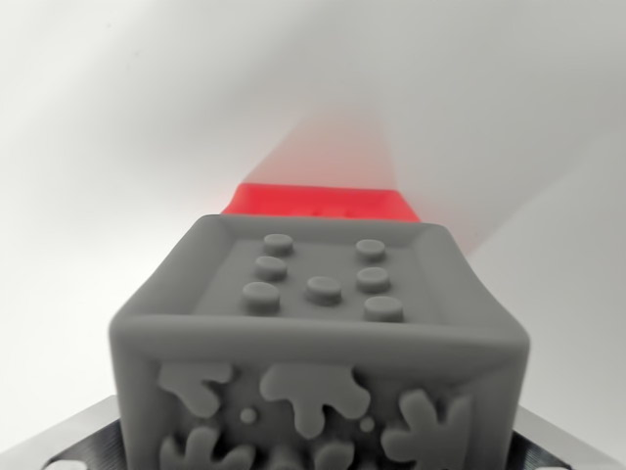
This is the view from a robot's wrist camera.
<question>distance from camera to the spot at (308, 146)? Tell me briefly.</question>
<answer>Maybe 16.1 centimeters.</answer>
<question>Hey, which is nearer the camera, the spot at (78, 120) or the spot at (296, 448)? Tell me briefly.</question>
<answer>The spot at (296, 448) is closer to the camera.</answer>
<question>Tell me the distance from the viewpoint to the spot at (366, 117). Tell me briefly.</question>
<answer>Roughly 15.8 centimeters from the viewpoint.</answer>
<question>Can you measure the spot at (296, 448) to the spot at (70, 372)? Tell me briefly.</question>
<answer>approx 14.5 centimeters</answer>
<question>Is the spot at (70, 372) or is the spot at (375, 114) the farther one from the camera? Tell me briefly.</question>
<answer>I think the spot at (70, 372).</answer>
